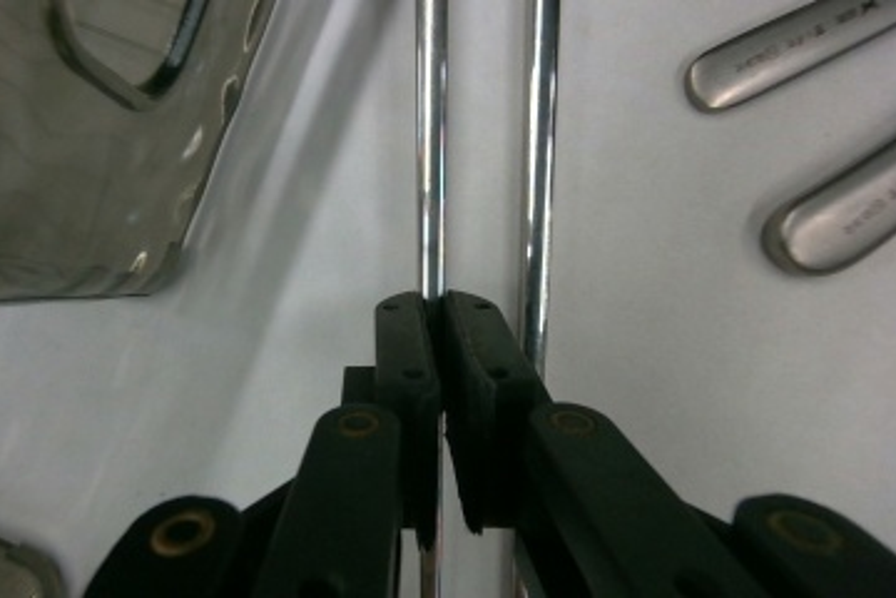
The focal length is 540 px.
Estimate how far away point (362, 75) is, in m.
0.115
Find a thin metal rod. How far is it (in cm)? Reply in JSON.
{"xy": [434, 56], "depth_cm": 11.4}
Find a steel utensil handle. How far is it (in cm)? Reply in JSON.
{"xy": [837, 223], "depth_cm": 10.9}
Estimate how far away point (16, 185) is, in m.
0.061
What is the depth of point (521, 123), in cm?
11.4
